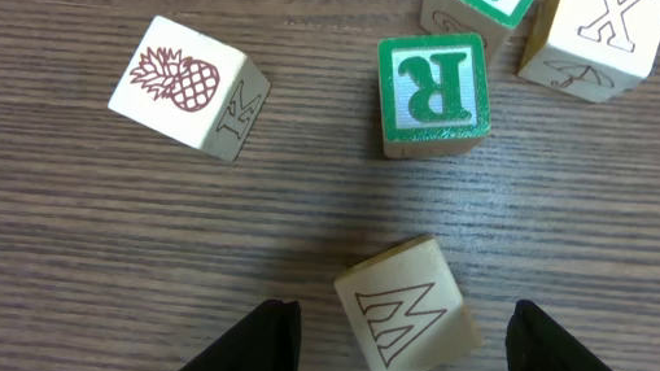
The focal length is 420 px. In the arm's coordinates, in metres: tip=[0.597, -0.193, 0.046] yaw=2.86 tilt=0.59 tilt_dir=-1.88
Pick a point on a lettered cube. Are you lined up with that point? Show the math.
Lettered cube: pixel (602, 14)
Going straight down, the gripper lands at: (384, 309)
Gap right in the picture ≈ 0.060 m
Gap up in the picture ≈ 0.081 m
Picture right, in the arm's axes = (cos(yaw), sin(yaw)) = (cos(2.86), sin(2.86)) = (-0.961, 0.278)
Picture up, in the arm's axes = (-sin(yaw), cos(yaw)) = (-0.278, -0.961)
Move = gap right * picture right + gap up * picture up = 0.060 * (-0.961, 0.278) + 0.081 * (-0.278, -0.961) = (-0.080, -0.061) m
New position = tip + move = (0.597, -0.193) + (-0.080, -0.061) = (0.517, -0.254) m
Distance to move = sqrt((-0.080)^2 + (-0.061)^2) = 0.101 m
Lined up (within 0.02 m)? 0.101 >= 0.02, so no
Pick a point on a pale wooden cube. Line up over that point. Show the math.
Pale wooden cube: pixel (193, 88)
Going straight down, the gripper lands at: (384, 309)
Gap right in the picture ≈ -0.054 m
Gap up in the picture ≈ 0.059 m
Picture right, in the arm's axes = (cos(yaw), sin(yaw)) = (cos(2.86), sin(2.86)) = (-0.961, 0.278)
Picture up, in the arm's axes = (-sin(yaw), cos(yaw)) = (-0.278, -0.961)
Move = gap right * picture right + gap up * picture up = -0.054 * (-0.961, 0.278) + 0.059 * (-0.278, -0.961) = (0.035, -0.072) m
New position = tip + move = (0.597, -0.193) + (0.035, -0.072) = (0.632, -0.265) m
Distance to move = sqrt(0.035^2 + (-0.072)^2) = 0.080 m
Already lined up (within 0.02 m)? 0.080 >= 0.02, so no
